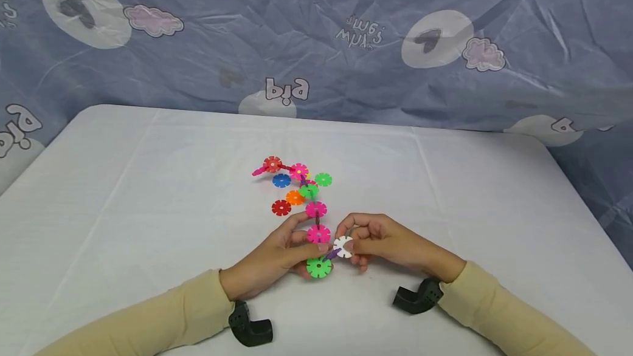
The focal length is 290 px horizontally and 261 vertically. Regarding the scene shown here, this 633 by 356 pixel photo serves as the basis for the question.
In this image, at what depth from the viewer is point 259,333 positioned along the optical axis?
0.341 m

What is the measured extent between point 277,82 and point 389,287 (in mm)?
481

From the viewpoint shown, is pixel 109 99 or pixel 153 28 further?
pixel 109 99

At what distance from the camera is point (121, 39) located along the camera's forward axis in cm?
51.2

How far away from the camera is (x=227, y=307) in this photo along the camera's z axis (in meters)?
0.334

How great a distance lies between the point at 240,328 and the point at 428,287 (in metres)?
0.231

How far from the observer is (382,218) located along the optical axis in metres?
0.395

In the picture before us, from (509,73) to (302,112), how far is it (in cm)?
41.4

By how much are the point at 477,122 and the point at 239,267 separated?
0.595 metres

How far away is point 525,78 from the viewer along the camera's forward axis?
459 millimetres

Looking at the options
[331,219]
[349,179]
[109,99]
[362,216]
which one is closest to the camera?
[362,216]

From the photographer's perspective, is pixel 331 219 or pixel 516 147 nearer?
pixel 331 219

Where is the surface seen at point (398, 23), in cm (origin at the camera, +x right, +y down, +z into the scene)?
(14.9, -31.1, 50.2)

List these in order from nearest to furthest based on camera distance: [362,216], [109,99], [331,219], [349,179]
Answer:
1. [362,216]
2. [331,219]
3. [349,179]
4. [109,99]

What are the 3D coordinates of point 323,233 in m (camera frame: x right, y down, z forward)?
(0.009, 0.086, 0.407)

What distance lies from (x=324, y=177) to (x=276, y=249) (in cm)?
20.3

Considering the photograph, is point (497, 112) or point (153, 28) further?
point (497, 112)

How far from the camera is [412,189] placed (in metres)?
0.528

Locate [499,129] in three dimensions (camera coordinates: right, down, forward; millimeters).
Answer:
(412, -122, 647)

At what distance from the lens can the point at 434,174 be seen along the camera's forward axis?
1.815 ft

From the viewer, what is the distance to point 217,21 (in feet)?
1.602

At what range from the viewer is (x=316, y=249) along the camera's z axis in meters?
0.371

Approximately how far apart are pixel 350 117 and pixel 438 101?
204 mm
